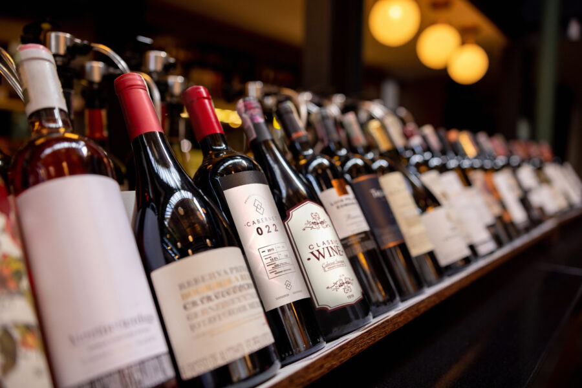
Physically, the label with crest emblem at [321, 257] is about 11.2 centimetres in length.
The estimated length of the red wax seal at [136, 105] is 5.7 centimetres.
End to end, the red wine bottle at [254, 229] spans about 27.8 centimetres.
The red wine bottle at [254, 229] sits 64.2 centimetres from the camera.
The physical width of the red wax seal at [136, 105] comes out to 2.8 centimetres.
